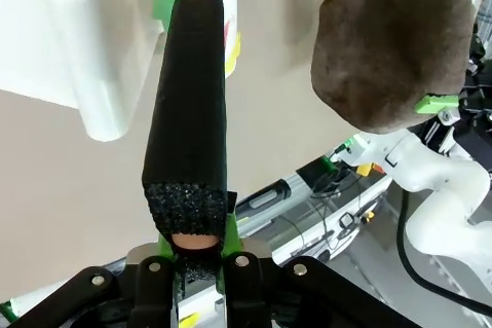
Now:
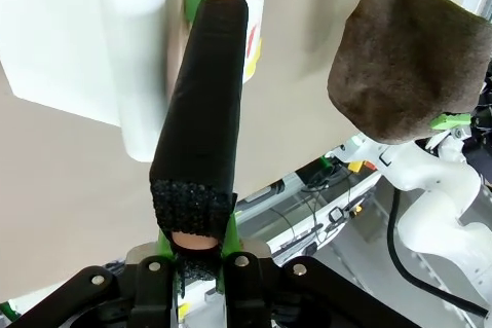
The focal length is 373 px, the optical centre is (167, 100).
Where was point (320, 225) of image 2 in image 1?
[331, 232]
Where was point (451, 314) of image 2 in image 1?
[471, 320]
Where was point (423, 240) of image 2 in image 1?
[432, 240]
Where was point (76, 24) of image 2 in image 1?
[32, 9]
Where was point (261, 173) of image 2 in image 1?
[258, 174]
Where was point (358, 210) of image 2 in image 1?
[371, 216]
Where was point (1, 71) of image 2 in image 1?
out of view
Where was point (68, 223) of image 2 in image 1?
[58, 219]
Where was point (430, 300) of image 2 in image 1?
[449, 307]
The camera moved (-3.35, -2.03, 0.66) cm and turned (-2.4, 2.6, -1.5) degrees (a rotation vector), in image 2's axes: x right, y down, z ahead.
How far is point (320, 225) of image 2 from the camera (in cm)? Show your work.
In image 1: (331, 232)
Lens distortion: too large to triangulate
Estimated depth ≈ 109.8 cm
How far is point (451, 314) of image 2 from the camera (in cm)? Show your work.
In image 1: (471, 320)
Lens distortion: too large to triangulate
Estimated depth ≈ 209.7 cm
